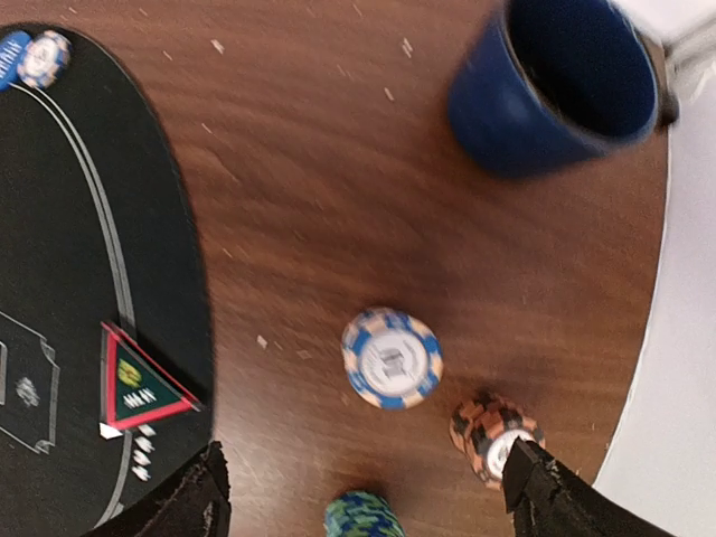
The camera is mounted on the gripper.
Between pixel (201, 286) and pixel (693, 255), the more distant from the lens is pixel (693, 255).
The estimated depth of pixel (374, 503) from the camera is 182 mm.
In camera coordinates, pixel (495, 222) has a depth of 204 mm.
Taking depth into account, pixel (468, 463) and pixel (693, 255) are 253 mm apart.
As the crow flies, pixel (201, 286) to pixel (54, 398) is 131 mm.
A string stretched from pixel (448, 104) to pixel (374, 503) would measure 226 mm.
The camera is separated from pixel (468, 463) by 202 mm.
